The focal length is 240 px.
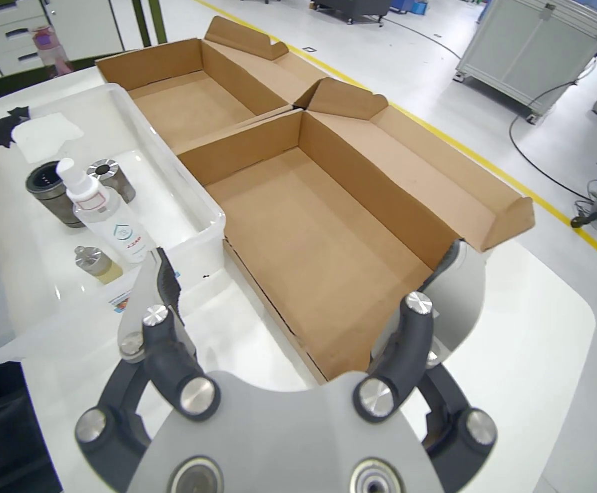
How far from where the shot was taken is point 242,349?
0.260m

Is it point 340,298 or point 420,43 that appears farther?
point 420,43

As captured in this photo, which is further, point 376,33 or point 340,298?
point 376,33

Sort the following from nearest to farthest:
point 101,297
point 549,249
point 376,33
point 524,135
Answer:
point 101,297
point 549,249
point 524,135
point 376,33

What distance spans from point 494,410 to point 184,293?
14.40 inches

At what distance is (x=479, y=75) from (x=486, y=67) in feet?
0.286

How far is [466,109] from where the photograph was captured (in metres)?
1.945

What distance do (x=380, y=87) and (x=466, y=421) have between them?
244.3 centimetres

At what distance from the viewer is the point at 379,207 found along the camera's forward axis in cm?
34.4

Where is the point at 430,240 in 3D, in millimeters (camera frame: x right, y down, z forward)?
(170, -8, 303)

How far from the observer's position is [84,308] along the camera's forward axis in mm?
181

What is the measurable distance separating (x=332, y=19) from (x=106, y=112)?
391.2cm

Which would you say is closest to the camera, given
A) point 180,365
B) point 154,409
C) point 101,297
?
point 180,365

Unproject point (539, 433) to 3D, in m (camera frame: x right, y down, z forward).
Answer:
(0.262, 0.205, 0.236)

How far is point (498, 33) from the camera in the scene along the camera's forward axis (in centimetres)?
185.2

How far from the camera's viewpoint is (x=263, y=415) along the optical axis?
5.7cm

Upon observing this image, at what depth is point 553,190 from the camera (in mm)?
1494

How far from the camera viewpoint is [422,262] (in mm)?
328

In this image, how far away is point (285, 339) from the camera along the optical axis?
0.880 ft

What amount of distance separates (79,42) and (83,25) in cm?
10.2

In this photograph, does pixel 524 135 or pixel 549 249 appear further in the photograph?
pixel 524 135

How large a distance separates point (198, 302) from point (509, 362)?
373mm

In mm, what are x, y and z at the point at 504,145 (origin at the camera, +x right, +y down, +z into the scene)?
(1611, -785, 1716)
